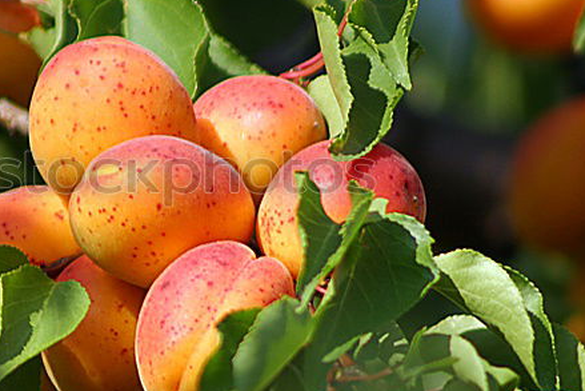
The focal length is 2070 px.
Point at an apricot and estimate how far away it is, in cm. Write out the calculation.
Position in the image: (156, 206)
Edge pixels: (71, 223), (249, 190)
Apparent size = sqrt((249 - 71)^2 + (223 - 190)^2) = 181 px
Real size: about 4.5 cm
Distance from the camera = focal length * real size / apparent size = 2070 * 4.5 / 181 = 51.5 cm
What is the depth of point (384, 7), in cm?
52.1
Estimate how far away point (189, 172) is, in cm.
50.6
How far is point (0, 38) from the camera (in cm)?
60.3
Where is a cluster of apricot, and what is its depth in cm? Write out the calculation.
Position in the image: (167, 214)
Edge pixels: (43, 354), (303, 90)
Apparent size = sqrt((303 - 43)^2 + (354 - 90)^2) = 371 px
Real size: about 9.3 cm
Distance from the camera = focal length * real size / apparent size = 2070 * 9.3 / 371 = 51.9 cm
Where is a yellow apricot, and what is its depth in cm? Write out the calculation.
Position in the image: (101, 106)
Edge pixels: (29, 139), (172, 72)
Apparent size = sqrt((172 - 29)^2 + (139 - 72)^2) = 158 px
Real size: about 4.0 cm
Distance from the camera = focal length * real size / apparent size = 2070 * 4.0 / 158 = 52.4 cm
